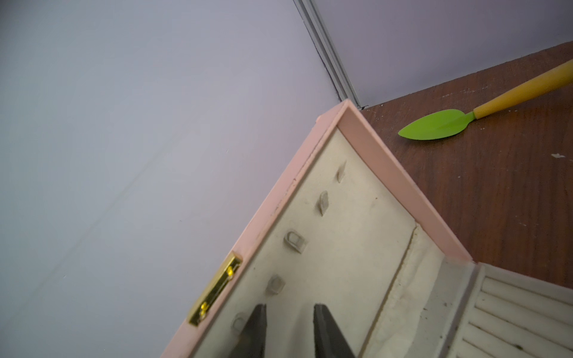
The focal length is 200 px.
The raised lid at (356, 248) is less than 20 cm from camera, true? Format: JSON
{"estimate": true}
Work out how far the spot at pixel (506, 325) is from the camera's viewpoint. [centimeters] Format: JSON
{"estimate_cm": 14}
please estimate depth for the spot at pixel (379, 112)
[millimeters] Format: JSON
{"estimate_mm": 486}
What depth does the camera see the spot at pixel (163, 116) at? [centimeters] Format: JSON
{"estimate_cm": 31}
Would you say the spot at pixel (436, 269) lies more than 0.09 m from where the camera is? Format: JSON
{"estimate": true}
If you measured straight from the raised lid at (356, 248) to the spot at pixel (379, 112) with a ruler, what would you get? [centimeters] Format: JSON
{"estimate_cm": 44}
